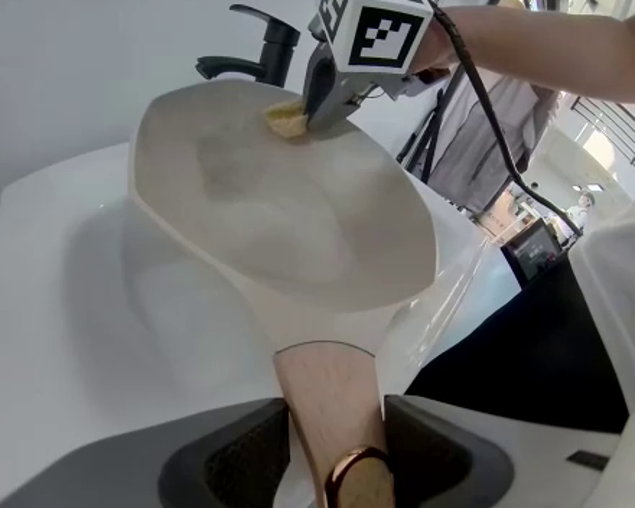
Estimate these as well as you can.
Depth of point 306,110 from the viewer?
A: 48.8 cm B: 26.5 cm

B

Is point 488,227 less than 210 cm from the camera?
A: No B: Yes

A

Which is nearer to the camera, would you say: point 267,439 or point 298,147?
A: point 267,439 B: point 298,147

A

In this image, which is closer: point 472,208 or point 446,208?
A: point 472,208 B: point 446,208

B

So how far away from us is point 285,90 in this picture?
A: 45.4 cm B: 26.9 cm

B

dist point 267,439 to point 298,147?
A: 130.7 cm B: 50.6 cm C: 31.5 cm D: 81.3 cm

C

